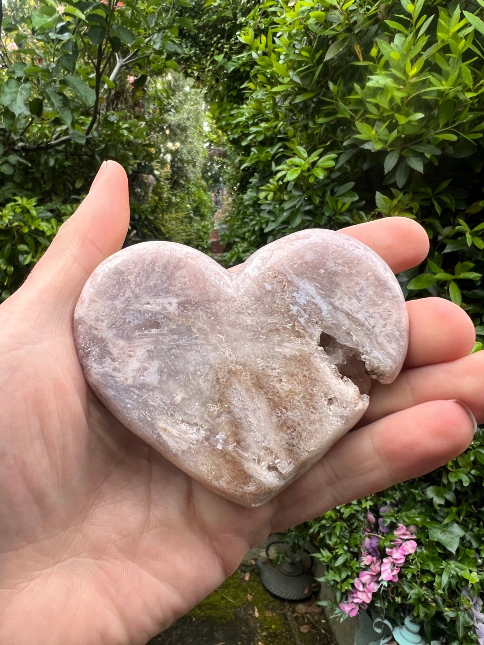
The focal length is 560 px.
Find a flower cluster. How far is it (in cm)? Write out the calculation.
Location: (378, 564)
Edge pixels: (350, 615), (400, 524)
Size in pixels = sqrt((400 - 350)**2 + (615 - 524)**2) = 104 px
Physical size ~ 16.6 cm
Distance = focal length * physical size / size in pixels = 560 * 16.6 / 104 = 89.4 cm
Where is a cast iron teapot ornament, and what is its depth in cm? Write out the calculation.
Location: (287, 577)
Edge pixels: (257, 560), (313, 593)
Size in pixels = sqrt((313 - 257)**2 + (593 - 560)**2) = 65 px
Physical size ~ 14.4 cm
Distance = focal length * physical size / size in pixels = 560 * 14.4 / 65 = 124.1 cm
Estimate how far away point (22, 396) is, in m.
0.635
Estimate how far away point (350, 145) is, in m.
0.929
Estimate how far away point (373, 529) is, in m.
0.934
